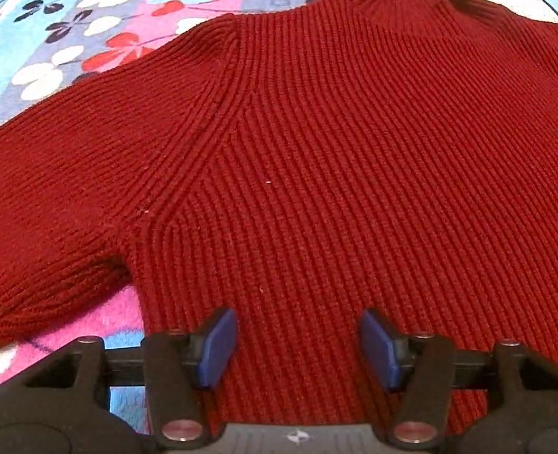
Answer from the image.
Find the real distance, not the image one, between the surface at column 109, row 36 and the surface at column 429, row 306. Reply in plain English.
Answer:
Approximately 353mm.
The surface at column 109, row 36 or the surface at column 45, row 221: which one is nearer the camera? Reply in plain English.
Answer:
The nearer one is the surface at column 45, row 221.
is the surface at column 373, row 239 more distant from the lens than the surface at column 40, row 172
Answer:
no
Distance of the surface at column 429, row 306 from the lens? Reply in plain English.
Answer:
The depth is 153mm.
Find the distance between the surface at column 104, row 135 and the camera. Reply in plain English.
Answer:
I'd estimate 208mm.
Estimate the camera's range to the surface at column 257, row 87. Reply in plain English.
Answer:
Maybe 223mm.
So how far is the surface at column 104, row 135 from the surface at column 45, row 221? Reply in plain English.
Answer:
Somewhere around 61mm.
